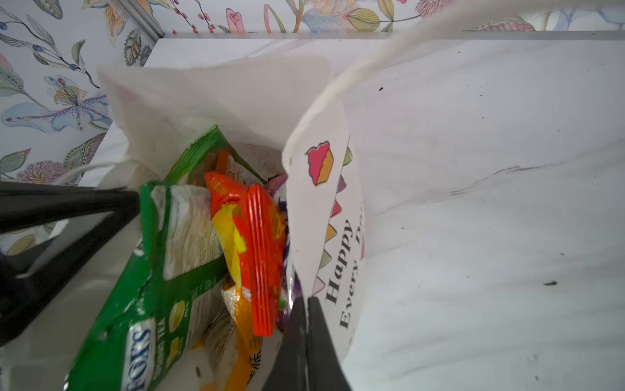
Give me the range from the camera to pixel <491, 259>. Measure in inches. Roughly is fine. It's about 11 inches away.
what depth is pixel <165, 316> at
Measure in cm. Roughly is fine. Roughly 12 centimeters.
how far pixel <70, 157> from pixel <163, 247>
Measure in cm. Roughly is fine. Best guess: 62 centimeters.
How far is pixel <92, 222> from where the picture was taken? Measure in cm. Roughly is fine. The depth is 12 centimeters.
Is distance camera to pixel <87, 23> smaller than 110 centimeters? Yes
